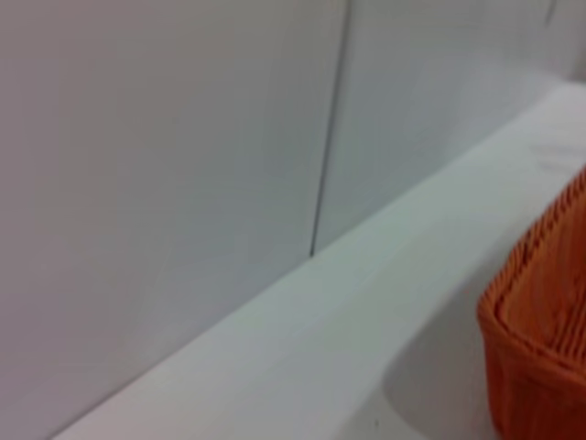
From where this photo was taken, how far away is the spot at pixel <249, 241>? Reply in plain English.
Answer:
The range from the camera to the spot at pixel <249, 241> is 38.3 cm.
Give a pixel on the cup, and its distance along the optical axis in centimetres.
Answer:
I don't see the cup anywhere in the frame.
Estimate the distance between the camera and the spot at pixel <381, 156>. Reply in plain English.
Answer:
The scene depth at the spot at pixel <381, 156> is 47.8 cm.
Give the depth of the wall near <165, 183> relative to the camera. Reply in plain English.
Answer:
Looking through the camera, the wall near <165, 183> is about 30.1 cm away.
